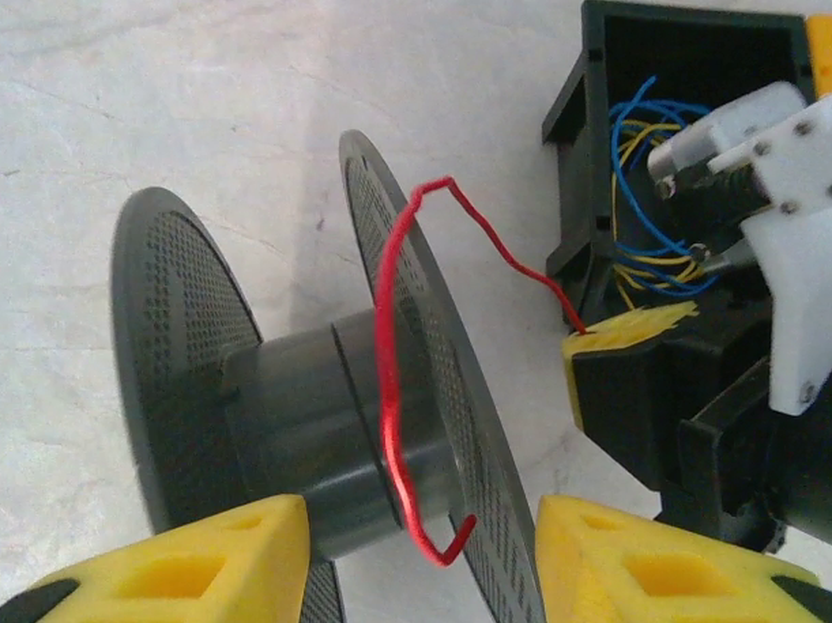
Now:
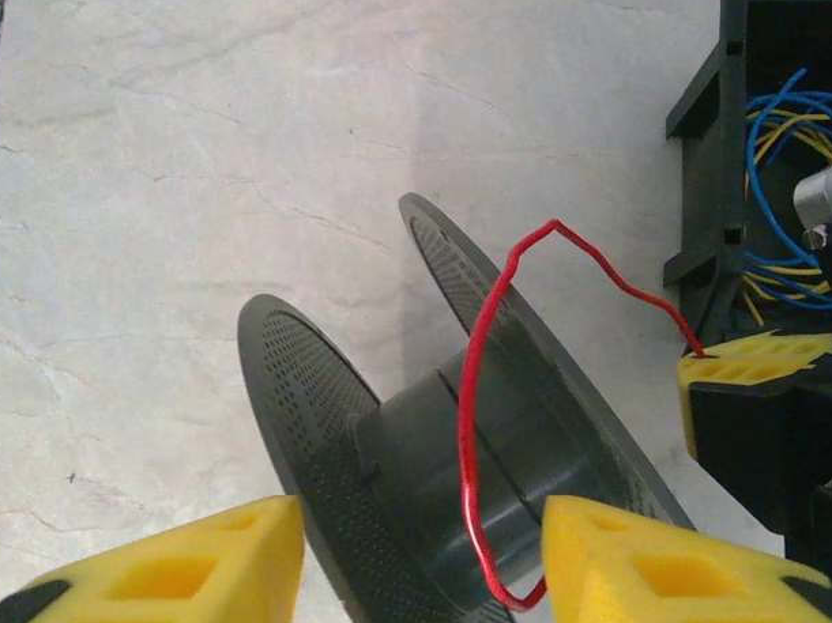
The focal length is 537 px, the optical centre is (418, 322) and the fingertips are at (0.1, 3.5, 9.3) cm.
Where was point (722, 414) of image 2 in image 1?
[600, 376]
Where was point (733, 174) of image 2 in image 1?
[601, 167]
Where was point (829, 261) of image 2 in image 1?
[679, 209]
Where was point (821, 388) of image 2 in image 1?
[682, 340]
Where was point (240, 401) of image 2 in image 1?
[111, 416]
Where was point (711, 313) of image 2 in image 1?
[589, 296]
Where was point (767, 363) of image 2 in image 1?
[638, 330]
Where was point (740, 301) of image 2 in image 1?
[614, 291]
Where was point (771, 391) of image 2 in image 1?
[642, 349]
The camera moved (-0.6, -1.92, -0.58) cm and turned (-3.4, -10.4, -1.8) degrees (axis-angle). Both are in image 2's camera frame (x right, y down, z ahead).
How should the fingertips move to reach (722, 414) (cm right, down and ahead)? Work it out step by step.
Same point in image 1: (600, 376)
Lens distortion: small
With the camera's turn undone = (600, 376) rotated by (3.4, 10.4, 1.8) degrees = (714, 355)
Disparity in y = 355 - 414 = -59 px
Pixels from centre = 355 - 322 = 33 px
Depth = (focal length · move down - pixels from centre · move ahead) / disparity = (537 · (-1.92) - 33 · (-0.58)) / (-59) = (-1031.04 - (-19.14)) / (-59) = -1011.9 / (-59) = 17.2 cm
Right of the camera = (x - centre x) · depth / focal length = (722 - 418) · 17.2 / 537 = 9.7 cm
Down from the camera = (y - centre y) · depth / focal length = (414 - 322) · 17.2 / 537 = 2.9 cm
From the fingertips = (right, down, depth) - fingertips = (9.7, 2.9, 17.2) - (0.1, 3.5, 9.3) = (9.6, -0.6, 7.9) cm
Would closing now pinch that exact spot? no
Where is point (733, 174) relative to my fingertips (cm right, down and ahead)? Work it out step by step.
Same point in image 1: (601, 167)
Lens distortion: small
With the camera's turn undone = (601, 167) rotated by (3.4, 10.4, 1.8) degrees = (730, 125)
Disparity in y = 125 - 174 = -49 px
Pixels from centre = 125 - 322 = -197 px
Depth = (focal length · move down - pixels from centre · move ahead) / disparity = (537 · (-1.92) - (-197) · (-0.58)) / (-49) = (-1031.04 - 114.26) / (-49) = -1145.3 / (-49) = 23.4 cm
Right of the camera ≈ 13.9 cm
Down from the camera ≈ -6.5 cm
From the fingertips = (right, down, depth) - fingertips = (13.9, -6.5, 23.4) - (0.1, 3.5, 9.3) = (13.8, -10.0, 14.1) cm
Would closing now pinch that exact spot? no
